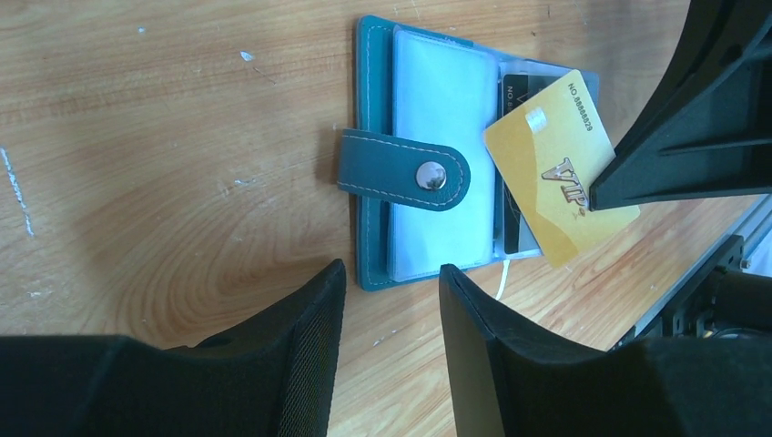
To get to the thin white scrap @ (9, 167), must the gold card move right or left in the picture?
left

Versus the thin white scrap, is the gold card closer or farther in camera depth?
farther

